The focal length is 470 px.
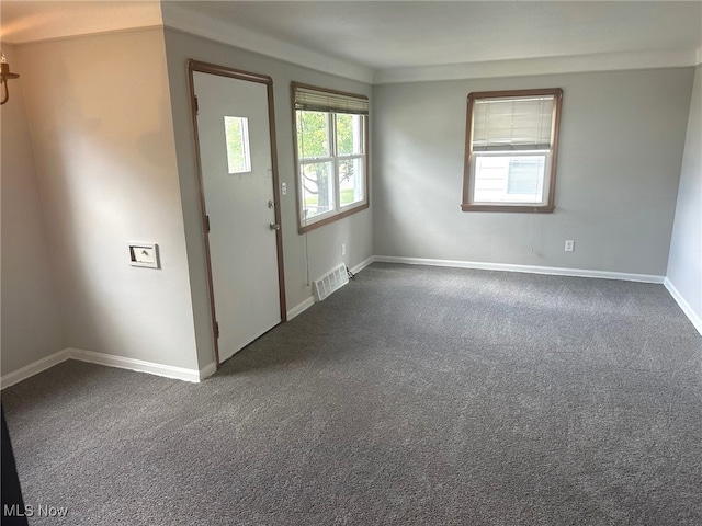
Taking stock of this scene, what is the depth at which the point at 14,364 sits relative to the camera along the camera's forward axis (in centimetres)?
312

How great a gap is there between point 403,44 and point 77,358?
3485mm

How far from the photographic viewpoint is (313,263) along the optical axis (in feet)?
14.9

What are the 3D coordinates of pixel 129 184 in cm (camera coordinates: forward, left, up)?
(289, 136, 48)

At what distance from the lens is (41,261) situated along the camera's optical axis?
10.6ft

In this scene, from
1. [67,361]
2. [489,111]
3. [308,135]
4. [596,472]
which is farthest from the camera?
[489,111]

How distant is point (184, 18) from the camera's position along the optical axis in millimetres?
2676

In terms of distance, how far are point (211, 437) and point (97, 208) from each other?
166cm

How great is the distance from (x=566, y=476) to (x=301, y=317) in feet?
8.33

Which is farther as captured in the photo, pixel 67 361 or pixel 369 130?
pixel 369 130

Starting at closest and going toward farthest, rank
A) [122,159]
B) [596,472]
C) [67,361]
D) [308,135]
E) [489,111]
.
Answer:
[596,472], [122,159], [67,361], [308,135], [489,111]

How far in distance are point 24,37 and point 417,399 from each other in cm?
324

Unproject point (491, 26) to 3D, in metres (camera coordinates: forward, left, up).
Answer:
(3.22, -0.97, 1.62)

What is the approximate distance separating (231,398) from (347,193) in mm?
2936

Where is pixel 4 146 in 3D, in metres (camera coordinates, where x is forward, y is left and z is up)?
(2.92, 2.16, 0.73)

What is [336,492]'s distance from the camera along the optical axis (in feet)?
6.89

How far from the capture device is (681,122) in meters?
4.58

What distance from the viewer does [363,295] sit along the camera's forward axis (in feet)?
15.6

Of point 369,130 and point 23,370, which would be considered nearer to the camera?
point 23,370

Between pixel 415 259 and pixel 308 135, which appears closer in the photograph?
pixel 308 135

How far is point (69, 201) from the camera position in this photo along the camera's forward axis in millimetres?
3100

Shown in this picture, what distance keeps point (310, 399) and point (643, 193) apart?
4112 mm

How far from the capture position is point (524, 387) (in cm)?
295
